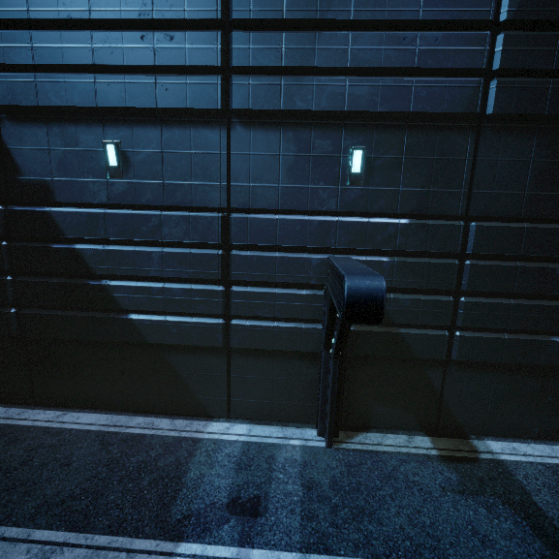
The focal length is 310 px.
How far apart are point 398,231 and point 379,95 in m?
3.14

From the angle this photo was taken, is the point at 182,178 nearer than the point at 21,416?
Yes

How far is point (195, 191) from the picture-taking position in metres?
8.13

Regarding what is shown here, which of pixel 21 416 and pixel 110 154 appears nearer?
pixel 110 154

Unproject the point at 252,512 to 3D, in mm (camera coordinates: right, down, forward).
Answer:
(-538, 4659, 6077)

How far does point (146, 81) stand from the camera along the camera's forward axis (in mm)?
7623

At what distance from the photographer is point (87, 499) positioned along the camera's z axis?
20.7 feet

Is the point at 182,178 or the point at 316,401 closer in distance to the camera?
the point at 182,178

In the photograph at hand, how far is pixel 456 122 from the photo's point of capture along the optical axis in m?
7.37

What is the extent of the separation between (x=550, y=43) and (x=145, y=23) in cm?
910

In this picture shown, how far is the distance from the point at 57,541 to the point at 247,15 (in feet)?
36.8

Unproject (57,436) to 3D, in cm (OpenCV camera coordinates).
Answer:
(-585, 415, 820)

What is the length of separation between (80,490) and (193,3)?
36.0 ft

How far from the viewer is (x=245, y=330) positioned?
27.5 ft

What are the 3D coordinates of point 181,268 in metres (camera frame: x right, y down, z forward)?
(-2.57, -0.27, 8.26)

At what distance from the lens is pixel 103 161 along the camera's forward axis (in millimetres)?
8211

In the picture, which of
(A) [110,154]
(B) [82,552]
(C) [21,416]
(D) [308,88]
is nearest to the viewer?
(B) [82,552]

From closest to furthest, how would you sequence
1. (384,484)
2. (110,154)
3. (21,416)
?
(384,484) < (110,154) < (21,416)

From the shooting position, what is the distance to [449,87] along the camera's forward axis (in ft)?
23.2

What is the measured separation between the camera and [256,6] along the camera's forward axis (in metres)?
7.18

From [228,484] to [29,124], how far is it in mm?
10105

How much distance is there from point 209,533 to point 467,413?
7.20 meters

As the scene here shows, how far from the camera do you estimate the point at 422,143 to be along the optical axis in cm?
750
